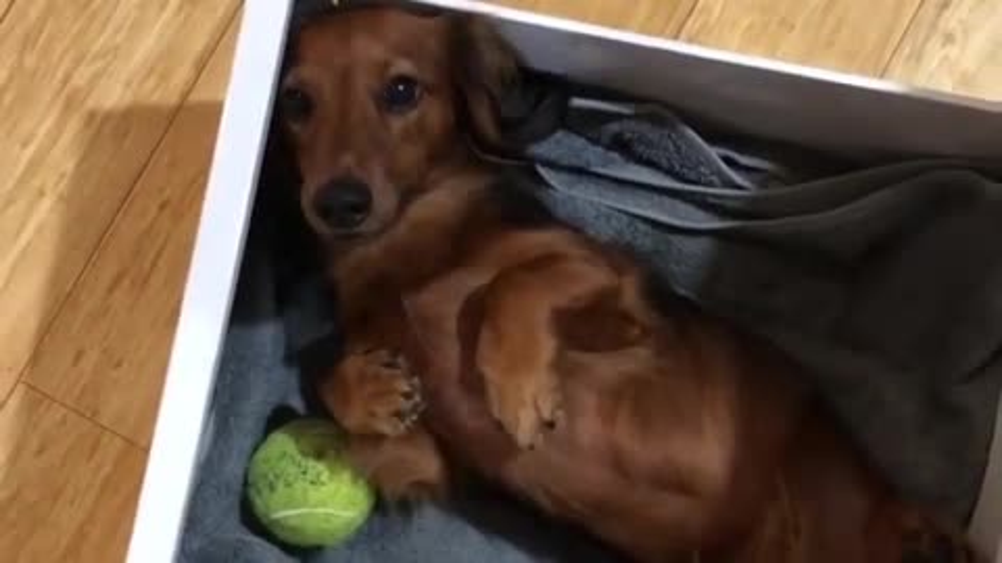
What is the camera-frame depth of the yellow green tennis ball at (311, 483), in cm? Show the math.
Opposite edges: (246, 493), (375, 493)
Actual span parallel to the image plane ≈ 7.9 cm
Apparent span = 375 - 246 = 129 px
Focal length ≈ 1630 px
Depth = focal length · actual span / apparent span = 1630 · 7.9 / 129 = 99.8 cm
